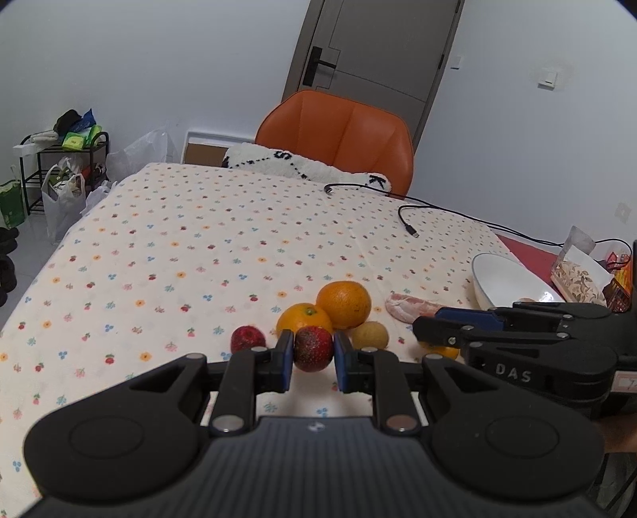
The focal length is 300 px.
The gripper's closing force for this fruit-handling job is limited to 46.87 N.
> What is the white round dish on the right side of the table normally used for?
Holding food
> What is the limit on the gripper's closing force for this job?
The closing force is limited to 46.87 N.
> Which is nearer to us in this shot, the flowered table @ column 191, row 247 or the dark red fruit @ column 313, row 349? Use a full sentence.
Of the dark red fruit @ column 313, row 349 and the flowered table @ column 191, row 247, the one nearer the lens is the dark red fruit.
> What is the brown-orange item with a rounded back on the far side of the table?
A chair
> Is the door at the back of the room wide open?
No, it's closed.
